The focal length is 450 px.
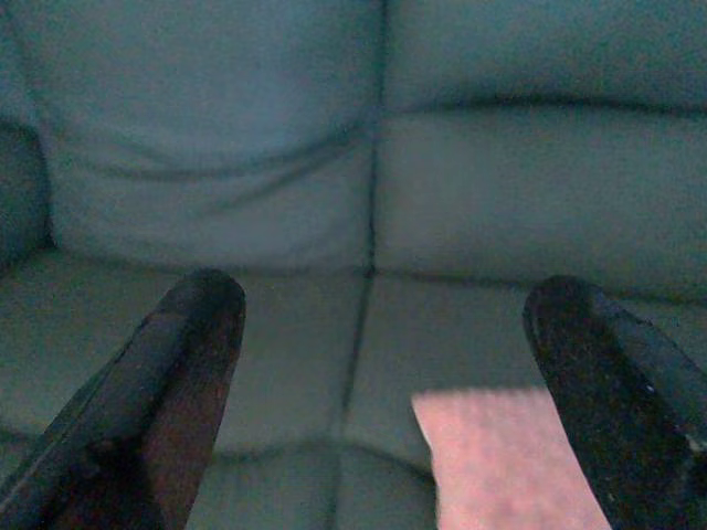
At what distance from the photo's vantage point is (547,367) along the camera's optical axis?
92mm

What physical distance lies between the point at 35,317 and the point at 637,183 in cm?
79.1

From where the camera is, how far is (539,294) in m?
0.10

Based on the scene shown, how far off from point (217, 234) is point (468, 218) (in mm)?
355

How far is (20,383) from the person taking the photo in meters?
0.49

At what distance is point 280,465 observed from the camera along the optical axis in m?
0.43

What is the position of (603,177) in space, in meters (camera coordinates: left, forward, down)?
(-0.321, 0.582, -0.116)

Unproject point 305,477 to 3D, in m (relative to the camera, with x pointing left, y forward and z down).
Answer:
(0.050, 0.423, 0.202)

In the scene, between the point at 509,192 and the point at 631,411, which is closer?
the point at 631,411

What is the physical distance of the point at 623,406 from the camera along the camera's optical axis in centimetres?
6.7

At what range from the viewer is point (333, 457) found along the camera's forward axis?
1.443ft

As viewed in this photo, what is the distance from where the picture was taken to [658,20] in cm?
50.7

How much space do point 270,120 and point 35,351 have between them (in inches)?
15.73

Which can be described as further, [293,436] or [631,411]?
[293,436]

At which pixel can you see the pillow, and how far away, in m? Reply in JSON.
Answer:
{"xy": [508, 453], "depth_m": 0.368}

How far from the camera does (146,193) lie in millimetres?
626

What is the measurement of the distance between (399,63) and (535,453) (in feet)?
1.62

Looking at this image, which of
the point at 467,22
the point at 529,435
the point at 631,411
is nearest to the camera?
the point at 631,411
